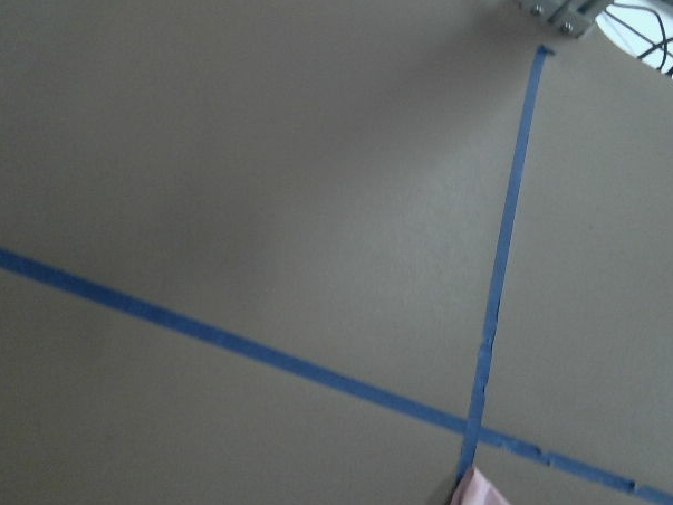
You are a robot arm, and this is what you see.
<question>is the surface at 98,267 behind the surface at 605,498 depth-wise
Return a boolean.</question>
<answer>False</answer>
<question>Along the viewing direction, how far away is the surface at 438,491? Roughly is fine. Say it as you would aloud.</question>
<answer>Thirty-one centimetres.</answer>
<question>Depth to the surface at 154,175, please. Roughly is fine. Say it as you would aloud.</question>
<answer>Thirty-one centimetres.</answer>
